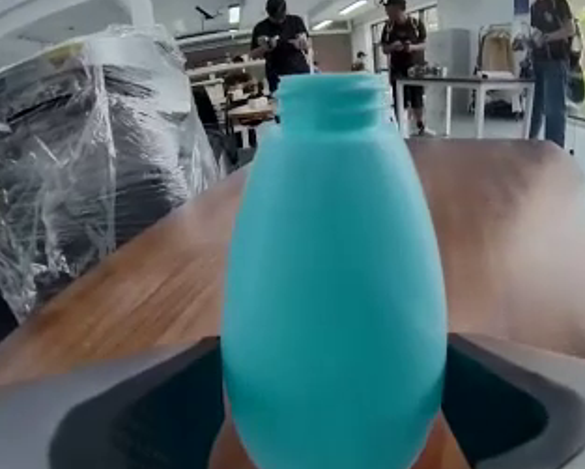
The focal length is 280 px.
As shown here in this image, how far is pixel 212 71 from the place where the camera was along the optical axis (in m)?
3.335

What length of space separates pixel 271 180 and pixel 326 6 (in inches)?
211.13

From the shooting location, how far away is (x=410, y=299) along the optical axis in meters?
0.060

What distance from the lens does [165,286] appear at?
0.248 metres

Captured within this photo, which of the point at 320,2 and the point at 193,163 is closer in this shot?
the point at 193,163

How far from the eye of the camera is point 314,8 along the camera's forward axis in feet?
12.618

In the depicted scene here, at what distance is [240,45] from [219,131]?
319.9cm

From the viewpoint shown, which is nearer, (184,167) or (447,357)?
(447,357)

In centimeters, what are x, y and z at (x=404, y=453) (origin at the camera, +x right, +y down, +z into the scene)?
(3.0, 6.5, 6.8)

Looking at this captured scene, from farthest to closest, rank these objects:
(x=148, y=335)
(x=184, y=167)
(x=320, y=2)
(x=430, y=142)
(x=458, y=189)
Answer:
(x=320, y=2) > (x=184, y=167) > (x=430, y=142) > (x=458, y=189) > (x=148, y=335)

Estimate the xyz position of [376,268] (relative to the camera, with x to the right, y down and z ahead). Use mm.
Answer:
(18, 7, 58)

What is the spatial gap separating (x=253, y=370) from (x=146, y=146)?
1.706ft

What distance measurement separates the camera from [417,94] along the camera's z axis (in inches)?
104.70

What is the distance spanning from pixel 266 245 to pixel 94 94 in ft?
1.449

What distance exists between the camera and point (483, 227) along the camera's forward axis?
232 mm

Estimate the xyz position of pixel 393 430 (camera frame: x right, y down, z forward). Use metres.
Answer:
(0.024, 0.052, 0.064)

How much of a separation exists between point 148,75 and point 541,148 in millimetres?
728

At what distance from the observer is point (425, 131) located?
299.8cm

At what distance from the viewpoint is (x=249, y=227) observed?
0.067 meters

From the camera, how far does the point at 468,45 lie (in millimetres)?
3514

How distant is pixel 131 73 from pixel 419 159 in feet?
1.659

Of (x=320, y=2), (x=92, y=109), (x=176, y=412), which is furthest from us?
(x=320, y=2)

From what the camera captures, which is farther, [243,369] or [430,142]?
[430,142]
